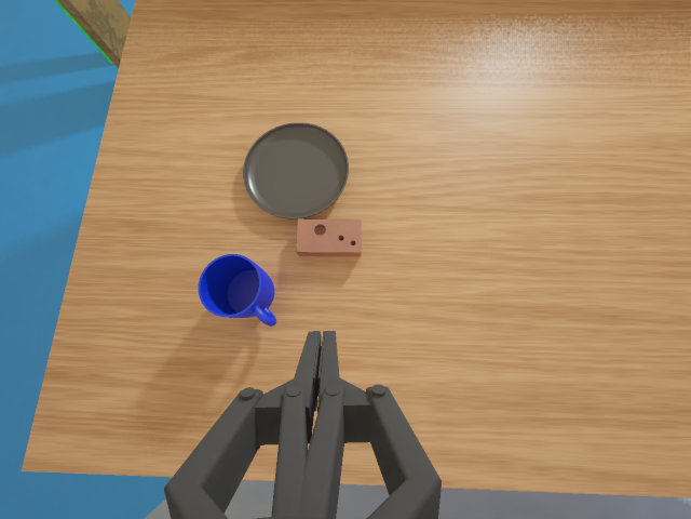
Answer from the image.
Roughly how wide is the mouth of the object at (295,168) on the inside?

6.0 in

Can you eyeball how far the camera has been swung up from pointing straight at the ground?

14°

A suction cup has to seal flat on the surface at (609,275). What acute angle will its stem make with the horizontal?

90°

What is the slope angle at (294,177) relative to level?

0°

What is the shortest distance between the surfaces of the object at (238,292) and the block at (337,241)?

1.9 in

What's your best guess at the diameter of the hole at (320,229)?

0.6 in

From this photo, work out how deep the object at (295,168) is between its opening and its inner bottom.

0.5 in

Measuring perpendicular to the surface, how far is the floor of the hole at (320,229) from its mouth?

0.4 in

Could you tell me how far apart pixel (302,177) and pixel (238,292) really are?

7.6 in

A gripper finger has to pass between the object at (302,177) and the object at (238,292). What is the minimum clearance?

3.1 in

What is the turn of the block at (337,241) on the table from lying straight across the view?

1°

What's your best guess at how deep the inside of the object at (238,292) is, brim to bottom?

2.7 in

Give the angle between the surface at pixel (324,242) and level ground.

0°

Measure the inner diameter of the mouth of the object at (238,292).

2.7 in

